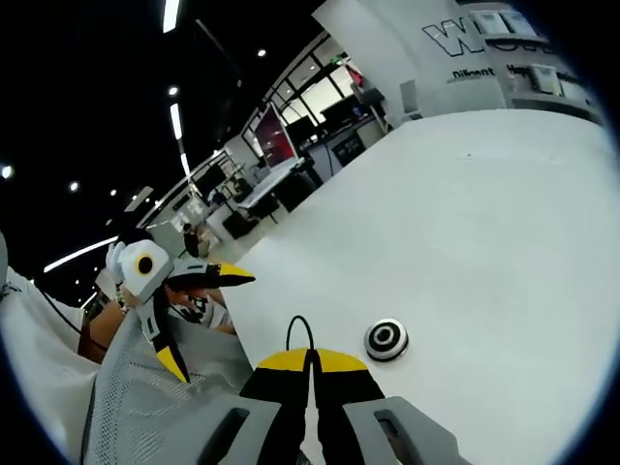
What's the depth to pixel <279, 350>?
around 0.246 m
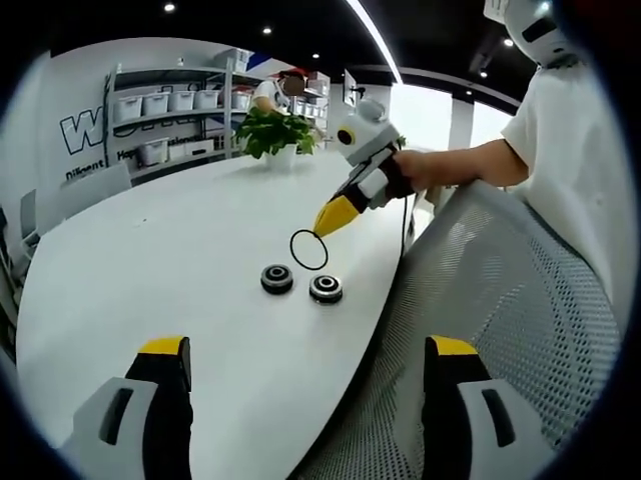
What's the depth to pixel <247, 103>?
around 2.320 m
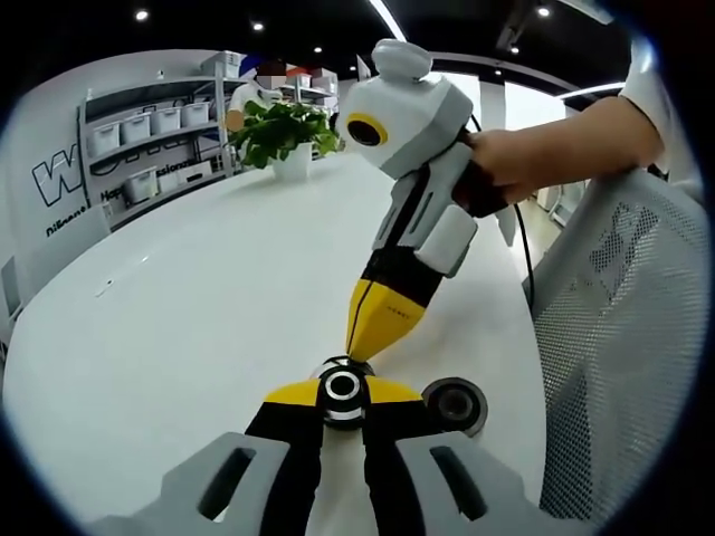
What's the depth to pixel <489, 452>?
around 0.090 m
